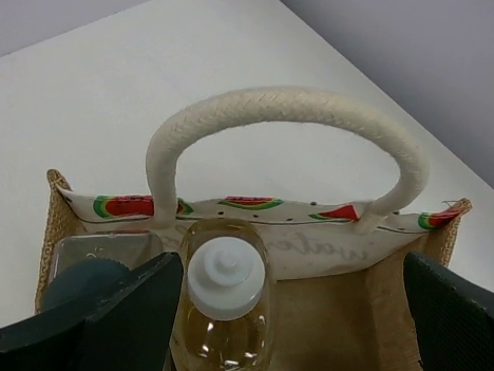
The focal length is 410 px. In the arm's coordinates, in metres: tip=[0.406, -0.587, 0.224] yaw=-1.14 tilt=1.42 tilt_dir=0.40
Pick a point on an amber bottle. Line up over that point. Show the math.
Amber bottle: pixel (223, 336)
Spot straight below the gripper: (274, 296)
Error right in the picture: about -0.020 m
Error up in the picture: about -0.018 m
Picture right, in the arm's axes = (cos(yaw), sin(yaw)) = (cos(-1.14), sin(-1.14)) = (0.418, -0.909)
Picture up, in the arm's axes = (-sin(yaw), cos(yaw)) = (0.909, 0.418)
Move = error right * picture right + error up * picture up = -0.020 * (0.418, -0.909) + (-0.018) * (0.909, 0.418) = (-0.025, 0.011) m
Target = tip + move = (0.406, -0.587) + (-0.025, 0.011) = (0.381, -0.576) m
Distance to move = sqrt((-0.025)^2 + 0.011^2) = 0.027 m
Lined up already (within 0.02 m)? 0.027 >= 0.02, so no
